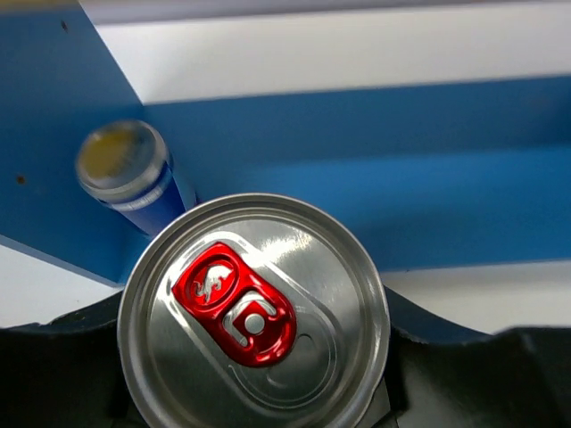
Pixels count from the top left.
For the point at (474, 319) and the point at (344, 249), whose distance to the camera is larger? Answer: The point at (474, 319).
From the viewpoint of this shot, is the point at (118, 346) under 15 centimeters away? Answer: Yes.
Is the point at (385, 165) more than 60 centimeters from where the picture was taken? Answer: No.
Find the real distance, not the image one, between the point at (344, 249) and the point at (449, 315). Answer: Around 26.2 centimeters.
